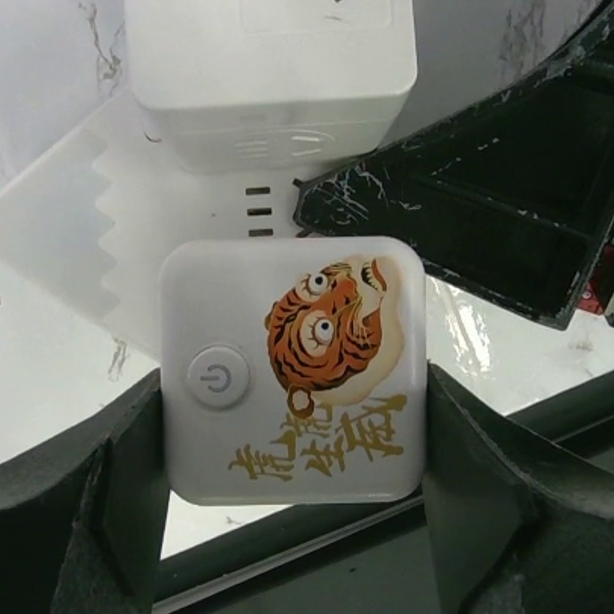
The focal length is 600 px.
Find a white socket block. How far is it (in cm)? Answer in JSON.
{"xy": [273, 32], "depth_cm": 13.7}
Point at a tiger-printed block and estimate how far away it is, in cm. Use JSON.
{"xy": [296, 373], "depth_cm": 12.5}
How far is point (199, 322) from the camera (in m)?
0.126
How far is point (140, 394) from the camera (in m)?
0.124
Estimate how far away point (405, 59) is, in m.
0.140
